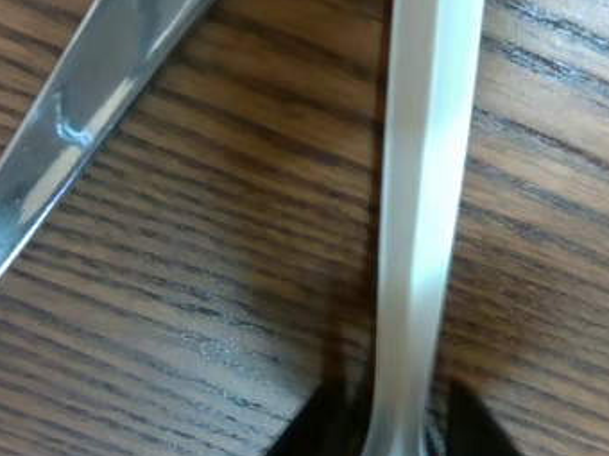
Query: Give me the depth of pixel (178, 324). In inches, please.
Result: ~3.7 in
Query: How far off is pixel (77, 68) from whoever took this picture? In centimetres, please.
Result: ~8.2 cm
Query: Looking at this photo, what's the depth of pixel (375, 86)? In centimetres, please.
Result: ~7.6 cm
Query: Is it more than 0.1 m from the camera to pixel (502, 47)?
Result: no
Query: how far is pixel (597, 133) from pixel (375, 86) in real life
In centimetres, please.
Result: ~3.1 cm
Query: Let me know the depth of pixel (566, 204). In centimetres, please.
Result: ~7.7 cm
